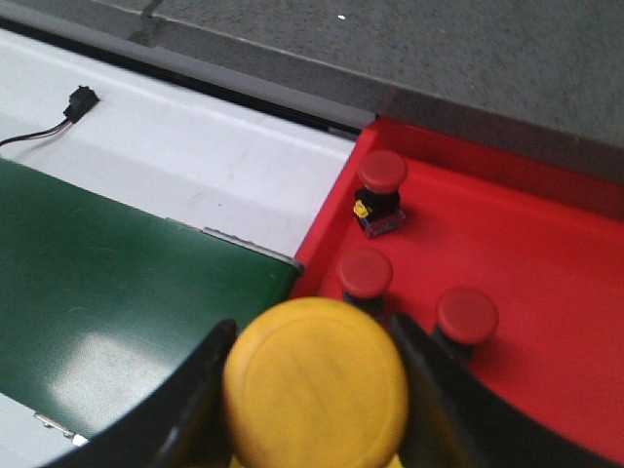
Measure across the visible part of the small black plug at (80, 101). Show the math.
Actual size ≈ 3.8 cm
Opposite edges: (66, 116), (92, 90)
Size in pixels = √((92 − 66)² + (116 − 90)²) = 37 px
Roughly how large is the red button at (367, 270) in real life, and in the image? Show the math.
Actual size ≈ 3.5 cm
Opposite edges: (341, 284), (388, 260)
Size in pixels = √((388 − 341)² + (284 − 260)²) = 53 px
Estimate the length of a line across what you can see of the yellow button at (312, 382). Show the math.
Actual size ≈ 3.4 cm
Opposite edges: (224, 382), (406, 382)
Size in pixels = 406 − 224 = 182 px
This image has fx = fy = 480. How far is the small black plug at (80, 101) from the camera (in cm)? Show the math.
Depth = focal length × actual size / size in pixels = 480 × 3.8 / 37 = 49.3 cm
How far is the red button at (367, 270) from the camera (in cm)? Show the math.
Depth = focal length × actual size / size in pixels = 480 × 3.5 / 53 = 31.7 cm
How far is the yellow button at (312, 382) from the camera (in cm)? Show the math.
Depth = focal length × actual size / size in pixels = 480 × 3.4 / 182 = 9.0 cm
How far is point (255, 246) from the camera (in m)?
0.345
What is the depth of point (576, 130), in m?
0.354
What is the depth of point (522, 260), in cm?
39.9
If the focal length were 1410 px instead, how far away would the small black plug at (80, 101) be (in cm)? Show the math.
Depth = focal length × actual size / size in pixels = 1410 × 3.8 / 37 = 144.8 cm
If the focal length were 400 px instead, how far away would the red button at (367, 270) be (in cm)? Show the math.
Depth = focal length × actual size / size in pixels = 400 × 3.5 / 53 = 26.4 cm
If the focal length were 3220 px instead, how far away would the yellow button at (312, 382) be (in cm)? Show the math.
Depth = focal length × actual size / size in pixels = 3220 × 3.4 / 182 = 60.2 cm
